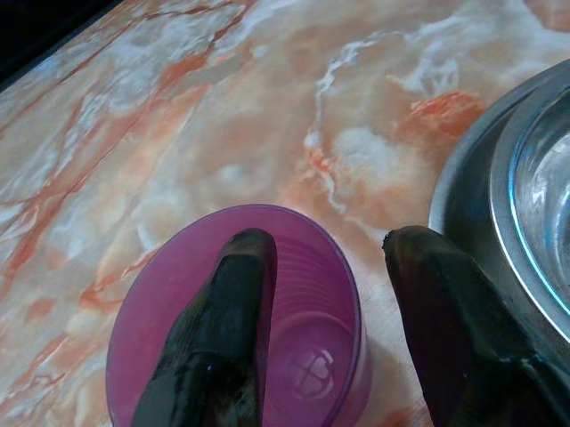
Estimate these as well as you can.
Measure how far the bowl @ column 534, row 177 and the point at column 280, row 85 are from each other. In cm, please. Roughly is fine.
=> around 20 cm
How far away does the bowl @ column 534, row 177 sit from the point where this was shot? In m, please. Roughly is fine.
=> around 0.14 m
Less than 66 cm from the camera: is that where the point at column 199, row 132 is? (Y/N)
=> Y
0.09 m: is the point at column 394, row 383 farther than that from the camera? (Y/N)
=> Y
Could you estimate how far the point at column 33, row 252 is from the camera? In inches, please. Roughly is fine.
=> around 11 in
